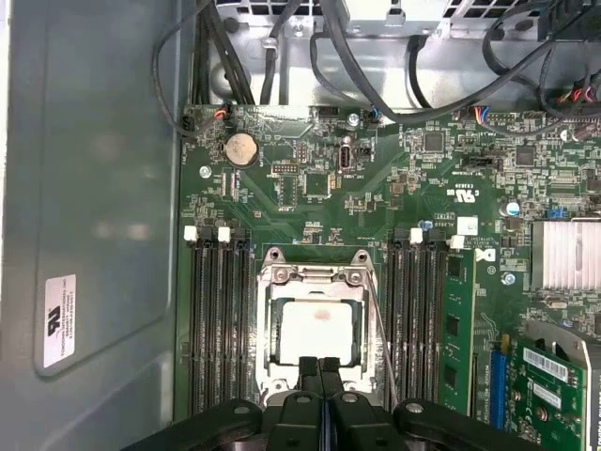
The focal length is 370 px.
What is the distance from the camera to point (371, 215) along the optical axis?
23.7 cm

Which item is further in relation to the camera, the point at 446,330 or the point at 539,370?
the point at 446,330

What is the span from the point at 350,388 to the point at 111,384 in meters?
0.136

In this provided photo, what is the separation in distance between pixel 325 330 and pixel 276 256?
2.18 inches

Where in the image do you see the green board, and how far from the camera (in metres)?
(311, 211), 0.238 metres

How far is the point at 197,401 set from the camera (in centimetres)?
23.7

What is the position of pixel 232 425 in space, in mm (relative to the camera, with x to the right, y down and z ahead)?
(-18, 52, 99)

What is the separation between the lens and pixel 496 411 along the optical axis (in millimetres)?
227

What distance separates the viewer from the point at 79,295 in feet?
0.464

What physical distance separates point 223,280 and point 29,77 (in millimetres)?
155

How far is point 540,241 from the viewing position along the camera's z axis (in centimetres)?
22.7

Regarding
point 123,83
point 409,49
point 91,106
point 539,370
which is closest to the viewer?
point 91,106

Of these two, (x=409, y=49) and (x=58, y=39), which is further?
(x=409, y=49)

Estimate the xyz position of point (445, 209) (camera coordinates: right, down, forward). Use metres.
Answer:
(0.094, -0.013, 0.236)

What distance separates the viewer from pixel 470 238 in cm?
23.6

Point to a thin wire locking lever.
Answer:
(379, 324)

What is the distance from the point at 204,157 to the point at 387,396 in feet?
0.628

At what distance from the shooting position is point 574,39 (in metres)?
0.190

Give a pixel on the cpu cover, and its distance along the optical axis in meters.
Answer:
(316, 276), 0.232 meters

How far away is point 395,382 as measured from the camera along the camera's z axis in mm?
234
